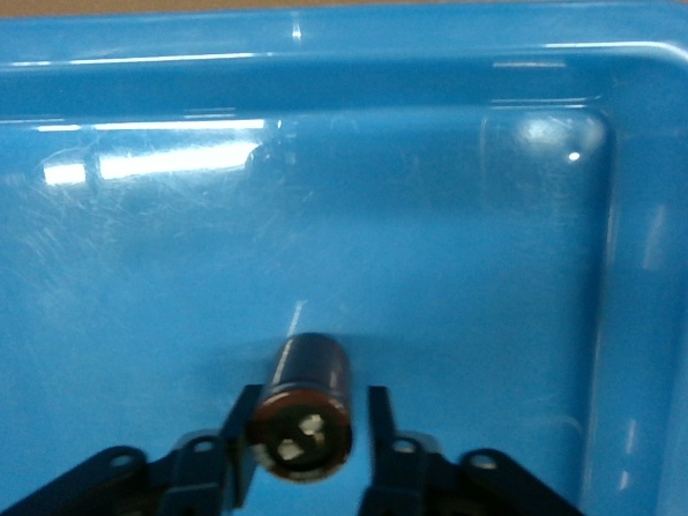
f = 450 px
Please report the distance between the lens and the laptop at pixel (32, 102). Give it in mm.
laptop not found
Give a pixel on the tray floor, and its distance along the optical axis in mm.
(454, 264), 159 mm
